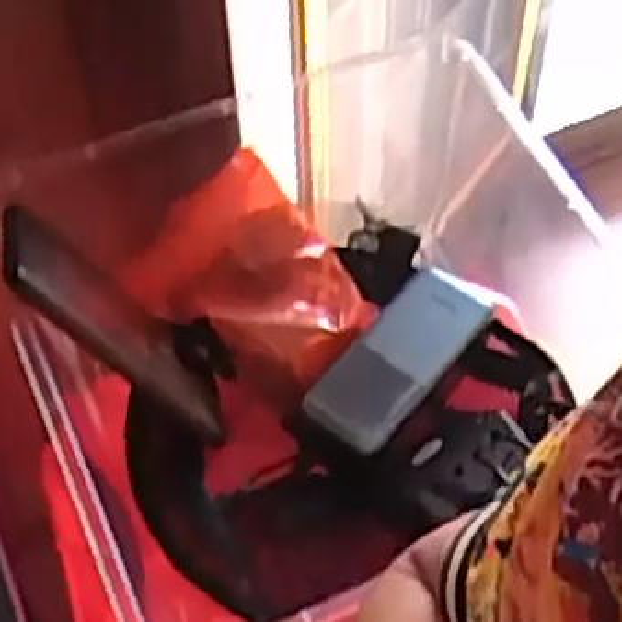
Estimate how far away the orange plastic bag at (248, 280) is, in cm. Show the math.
Edges: (174, 205), (338, 357)
Physical size ≈ 13.1 cm
Size in pixels = √((338 - 174)² + (357 - 205)²) = 224 px
Focal length ≈ 1180 px
Depth = focal length × physical size / size in pixels = 1180 × 13.1 / 224 = 69.0 cm
